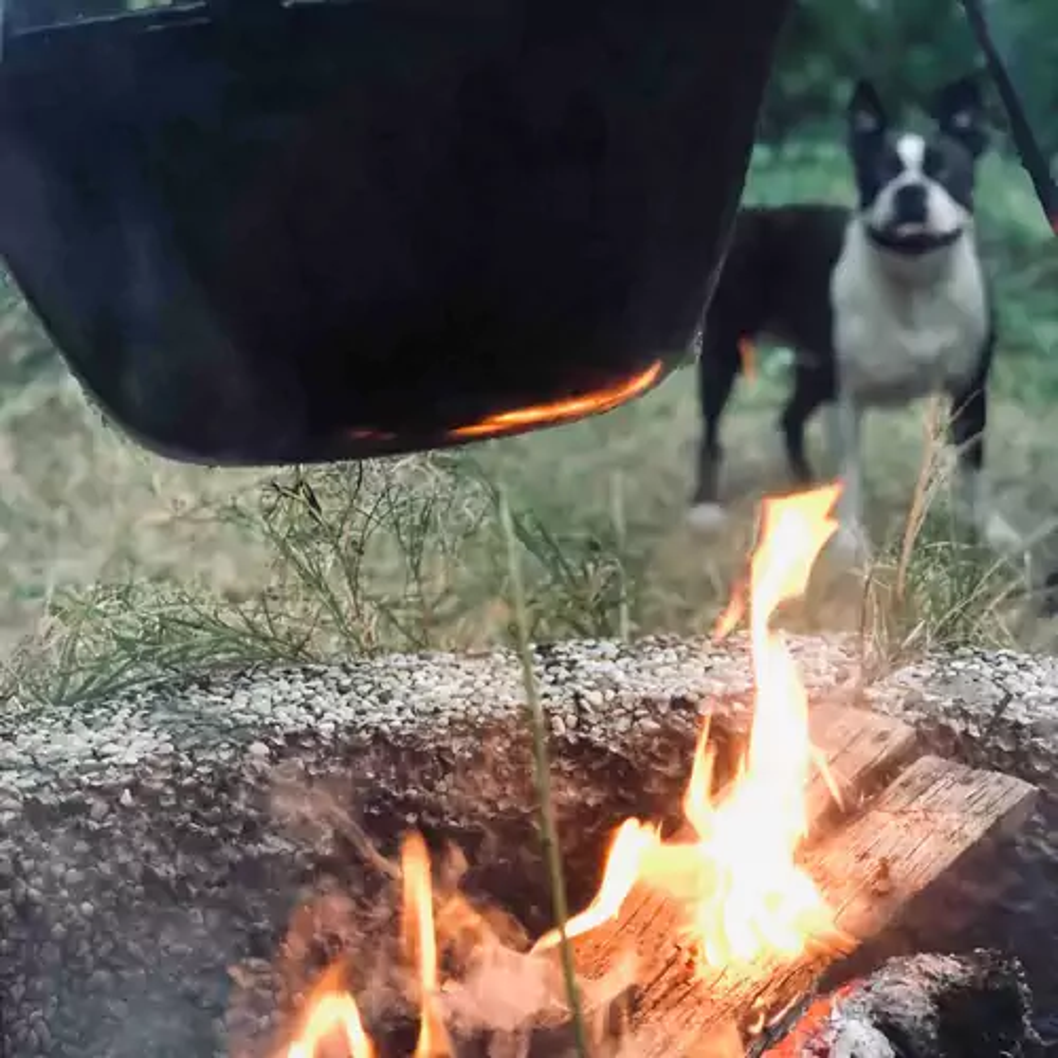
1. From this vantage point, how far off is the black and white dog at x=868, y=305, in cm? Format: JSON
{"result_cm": 250.8}
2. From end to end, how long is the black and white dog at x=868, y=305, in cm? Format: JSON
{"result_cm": 52.0}
